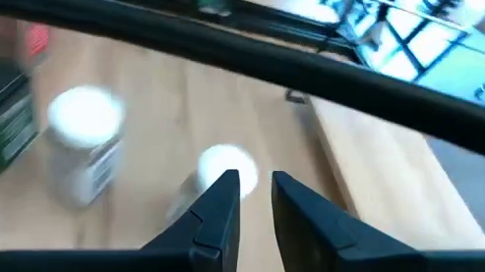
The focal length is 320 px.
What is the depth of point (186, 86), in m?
0.427
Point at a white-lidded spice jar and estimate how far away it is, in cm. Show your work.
Location: (87, 111)
Opposite edges: (51, 146), (120, 146)
Apparent span = 120 − 51 = 69 px
True span ≈ 4.9 cm
Distance from the camera = focal length × true span / apparent span = 320 × 4.9 / 69 = 22.7 cm
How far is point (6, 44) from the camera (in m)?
0.318
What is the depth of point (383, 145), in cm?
43.4
